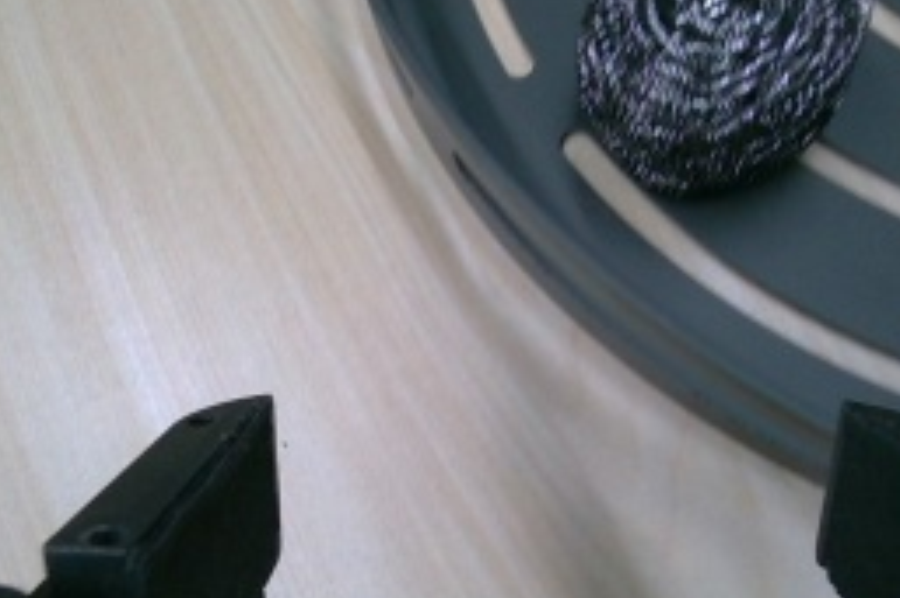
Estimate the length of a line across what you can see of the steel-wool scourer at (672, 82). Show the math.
True size ≈ 5.5 cm
Edges: (579, 82), (845, 82)
Apparent size = 845 - 579 = 266 px
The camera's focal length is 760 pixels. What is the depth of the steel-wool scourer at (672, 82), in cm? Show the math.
Depth = focal length × true size / apparent size = 760 × 5.5 / 266 = 15.7 cm
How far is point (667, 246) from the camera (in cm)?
18.3
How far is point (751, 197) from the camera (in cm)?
18.2
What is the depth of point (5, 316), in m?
0.200
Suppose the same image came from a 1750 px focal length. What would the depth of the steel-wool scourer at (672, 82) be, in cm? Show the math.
Depth = focal length × true size / apparent size = 1750 × 5.5 / 266 = 36.2 cm
